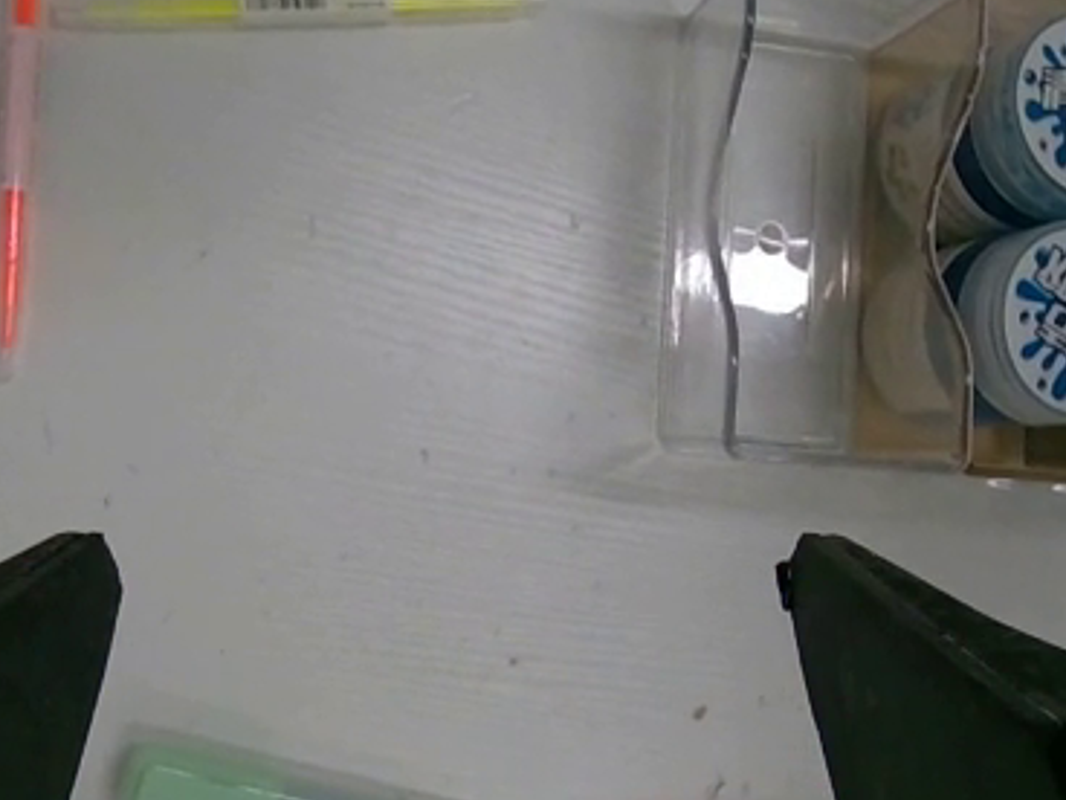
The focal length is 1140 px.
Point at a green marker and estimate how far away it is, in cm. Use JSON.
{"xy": [192, 786], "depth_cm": 33.6}
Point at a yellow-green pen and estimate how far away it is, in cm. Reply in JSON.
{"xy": [270, 10], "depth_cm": 35.4}
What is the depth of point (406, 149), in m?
0.37
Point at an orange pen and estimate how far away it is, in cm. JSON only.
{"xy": [27, 10], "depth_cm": 33.3}
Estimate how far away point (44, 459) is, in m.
0.33
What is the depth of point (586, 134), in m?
0.38
